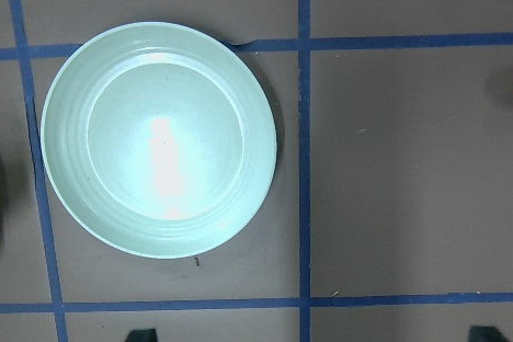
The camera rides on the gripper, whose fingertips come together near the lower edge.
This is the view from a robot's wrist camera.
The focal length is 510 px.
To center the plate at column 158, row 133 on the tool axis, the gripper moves 11.9 cm left and 4.8 cm up.
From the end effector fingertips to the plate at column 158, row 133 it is 32.4 cm.
